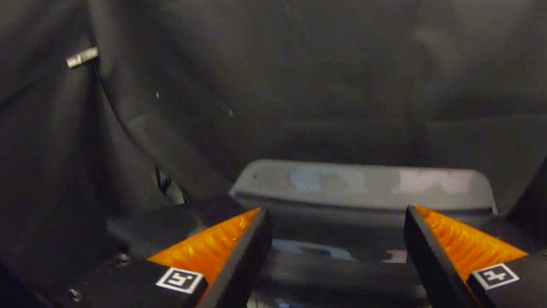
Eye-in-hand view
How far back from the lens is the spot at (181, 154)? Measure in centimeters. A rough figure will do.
about 93 centimeters
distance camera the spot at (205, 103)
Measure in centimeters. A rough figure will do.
about 74 centimeters
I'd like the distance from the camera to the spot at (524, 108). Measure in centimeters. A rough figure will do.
about 48 centimeters
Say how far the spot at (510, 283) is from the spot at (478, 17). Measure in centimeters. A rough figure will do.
about 62 centimeters
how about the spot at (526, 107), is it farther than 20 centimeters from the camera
yes
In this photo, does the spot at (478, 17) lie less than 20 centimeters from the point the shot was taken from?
no
